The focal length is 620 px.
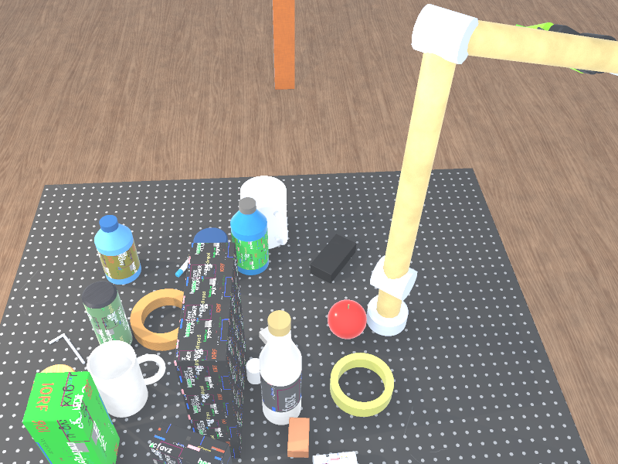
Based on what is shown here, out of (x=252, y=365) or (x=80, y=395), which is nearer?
(x=80, y=395)

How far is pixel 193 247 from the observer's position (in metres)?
0.84

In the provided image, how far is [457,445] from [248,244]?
47.1 centimetres

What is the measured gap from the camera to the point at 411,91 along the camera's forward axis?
2.72m

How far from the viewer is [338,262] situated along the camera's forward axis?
1.14 m

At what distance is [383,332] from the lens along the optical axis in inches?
41.47

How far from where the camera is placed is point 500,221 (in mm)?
2169

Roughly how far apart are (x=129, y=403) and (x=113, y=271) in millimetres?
267

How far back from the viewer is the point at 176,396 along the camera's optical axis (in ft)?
3.21

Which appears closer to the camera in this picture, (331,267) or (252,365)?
(252,365)

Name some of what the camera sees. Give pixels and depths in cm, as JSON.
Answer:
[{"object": "block", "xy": [298, 437], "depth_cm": 91.0}, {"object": "box", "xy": [212, 344], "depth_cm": 73.4}]

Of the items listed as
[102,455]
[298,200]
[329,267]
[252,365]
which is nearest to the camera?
[102,455]

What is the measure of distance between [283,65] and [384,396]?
6.334 feet

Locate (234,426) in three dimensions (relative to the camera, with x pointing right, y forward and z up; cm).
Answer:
(-10.1, 83.9, -26.2)

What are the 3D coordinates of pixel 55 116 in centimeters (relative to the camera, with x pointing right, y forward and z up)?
(-104.2, 254.8, 47.4)

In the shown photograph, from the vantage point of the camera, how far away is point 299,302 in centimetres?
110.9

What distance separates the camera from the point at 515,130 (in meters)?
2.54

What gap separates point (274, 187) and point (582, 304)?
1.21 m
